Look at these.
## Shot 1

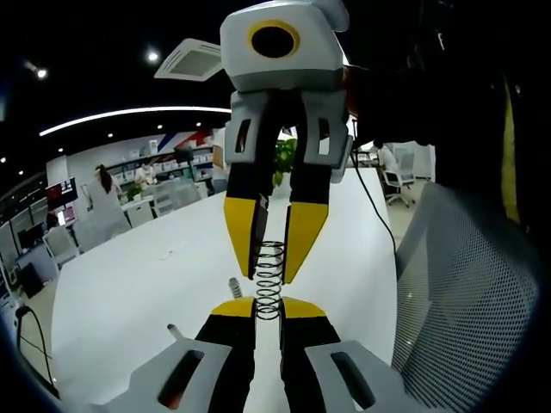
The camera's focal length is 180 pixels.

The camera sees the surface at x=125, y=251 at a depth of 21.2 inches.
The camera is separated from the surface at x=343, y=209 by 24.7 inches.
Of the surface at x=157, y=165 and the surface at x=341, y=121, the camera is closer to the surface at x=341, y=121.
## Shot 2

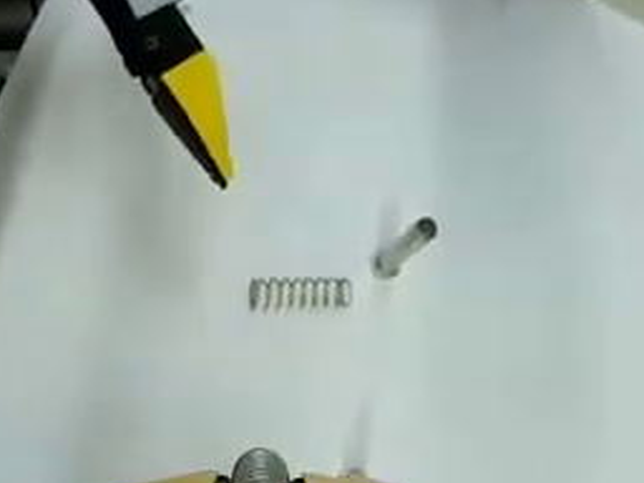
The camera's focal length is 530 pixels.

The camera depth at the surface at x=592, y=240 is 13.5 inches.
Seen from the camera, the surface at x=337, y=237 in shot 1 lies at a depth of 17.5 inches.
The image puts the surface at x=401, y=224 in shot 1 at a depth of 80.8 inches.
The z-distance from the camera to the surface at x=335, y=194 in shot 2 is 12.0 inches.
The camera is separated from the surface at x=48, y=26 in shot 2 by 11.8 inches.
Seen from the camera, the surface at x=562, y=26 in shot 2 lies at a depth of 16.5 inches.
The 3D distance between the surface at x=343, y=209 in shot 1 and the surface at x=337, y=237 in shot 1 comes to 8.6 inches.
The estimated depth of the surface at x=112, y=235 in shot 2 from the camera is 10.5 inches.
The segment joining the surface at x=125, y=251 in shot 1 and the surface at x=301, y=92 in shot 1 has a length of 30.6 inches.
